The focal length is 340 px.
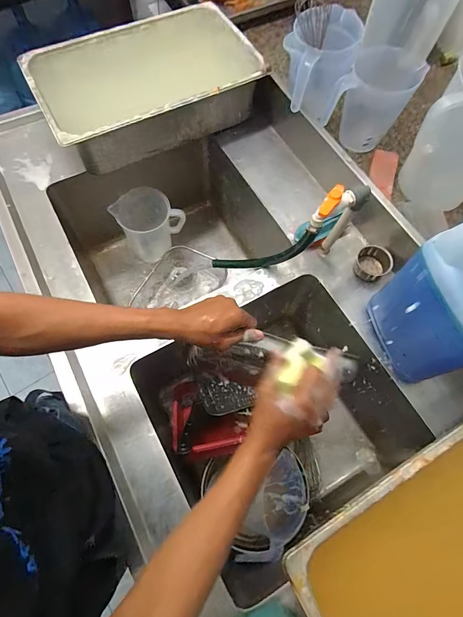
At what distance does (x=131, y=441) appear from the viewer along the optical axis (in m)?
0.616

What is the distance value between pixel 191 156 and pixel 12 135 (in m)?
0.467

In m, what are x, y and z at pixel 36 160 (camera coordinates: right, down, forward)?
(-0.492, -0.372, 0.857)

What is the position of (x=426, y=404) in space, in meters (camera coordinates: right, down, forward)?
(0.391, 0.192, 0.684)

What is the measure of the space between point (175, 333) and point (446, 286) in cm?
40.5

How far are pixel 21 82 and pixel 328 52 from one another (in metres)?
1.541

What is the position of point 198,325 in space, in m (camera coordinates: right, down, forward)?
(-0.045, 0.024, 0.470)

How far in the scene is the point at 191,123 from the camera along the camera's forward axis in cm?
82.1

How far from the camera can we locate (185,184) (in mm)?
1006

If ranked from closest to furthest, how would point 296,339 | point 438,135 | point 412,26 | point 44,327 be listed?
point 44,327, point 296,339, point 438,135, point 412,26

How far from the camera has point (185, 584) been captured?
0.353 metres

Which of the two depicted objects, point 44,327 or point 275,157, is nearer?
point 44,327

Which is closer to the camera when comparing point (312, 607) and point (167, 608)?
point (167, 608)

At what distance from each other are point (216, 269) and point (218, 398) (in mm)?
412

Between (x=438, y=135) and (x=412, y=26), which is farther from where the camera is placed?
(x=412, y=26)

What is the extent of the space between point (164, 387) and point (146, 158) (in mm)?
604

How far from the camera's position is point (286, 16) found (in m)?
1.024

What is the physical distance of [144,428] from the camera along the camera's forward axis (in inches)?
24.61

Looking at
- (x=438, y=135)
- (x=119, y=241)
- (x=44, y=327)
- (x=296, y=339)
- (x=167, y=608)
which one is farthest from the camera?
(x=119, y=241)

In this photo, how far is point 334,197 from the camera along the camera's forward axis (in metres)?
0.527

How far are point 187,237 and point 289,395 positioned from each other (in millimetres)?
822

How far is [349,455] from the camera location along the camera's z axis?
887mm

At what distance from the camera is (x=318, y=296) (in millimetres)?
817
